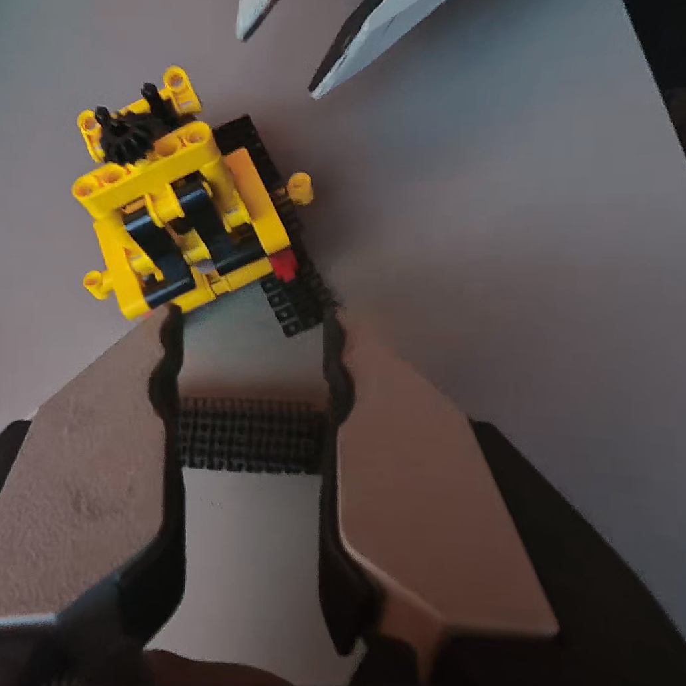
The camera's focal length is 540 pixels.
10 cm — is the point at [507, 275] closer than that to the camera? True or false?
False

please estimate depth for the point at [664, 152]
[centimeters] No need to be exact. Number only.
21

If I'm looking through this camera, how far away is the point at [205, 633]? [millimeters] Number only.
155

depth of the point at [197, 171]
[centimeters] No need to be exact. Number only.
14

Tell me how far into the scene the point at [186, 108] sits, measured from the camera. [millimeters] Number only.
171

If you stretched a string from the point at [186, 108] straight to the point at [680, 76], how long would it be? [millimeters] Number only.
399

